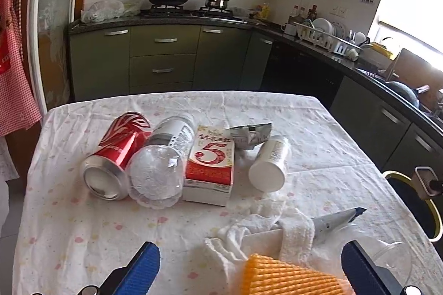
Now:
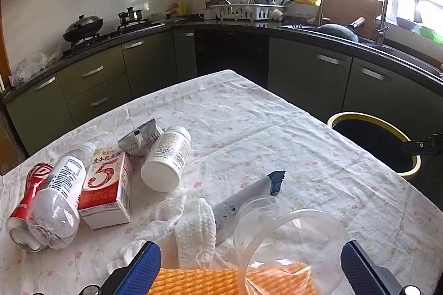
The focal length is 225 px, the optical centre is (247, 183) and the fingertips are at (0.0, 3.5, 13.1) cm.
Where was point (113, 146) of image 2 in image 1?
[219, 129]
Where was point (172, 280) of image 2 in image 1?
[284, 270]
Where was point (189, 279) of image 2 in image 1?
[297, 273]
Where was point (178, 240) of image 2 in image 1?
[285, 238]
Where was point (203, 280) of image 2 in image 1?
[306, 276]
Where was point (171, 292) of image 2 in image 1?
[285, 279]
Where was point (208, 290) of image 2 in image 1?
[312, 284]
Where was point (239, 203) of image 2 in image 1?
[333, 223]
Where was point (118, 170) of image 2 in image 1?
[230, 156]
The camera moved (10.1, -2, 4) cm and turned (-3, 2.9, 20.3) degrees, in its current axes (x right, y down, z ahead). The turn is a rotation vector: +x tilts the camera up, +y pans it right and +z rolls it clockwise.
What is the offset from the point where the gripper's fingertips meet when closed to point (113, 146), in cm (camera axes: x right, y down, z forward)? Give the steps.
Match in image 1: (219, 129)
Lens distortion: too large to triangulate
Estimated depth ≈ 26.5 cm
Right of the camera ≈ -18.3 cm
Down from the camera ≈ -5.2 cm
Offset = (right, down, depth) − fingertips = (-18.3, -5.2, 26.5) − (0.0, 3.5, 13.1) = (-18.3, -8.7, 13.4) cm
Between the fingers? no
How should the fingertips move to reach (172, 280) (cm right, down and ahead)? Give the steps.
Match in image 1: (284, 270)
Lens distortion: too large to triangulate
Estimated depth ≈ 15.0 cm
Right of the camera ≈ -5.6 cm
Down from the camera ≈ 7.2 cm
Offset = (right, down, depth) − fingertips = (-5.6, 7.2, 15.0) − (0.0, 3.5, 13.1) = (-5.6, 3.7, 1.9) cm
Between the fingers? no
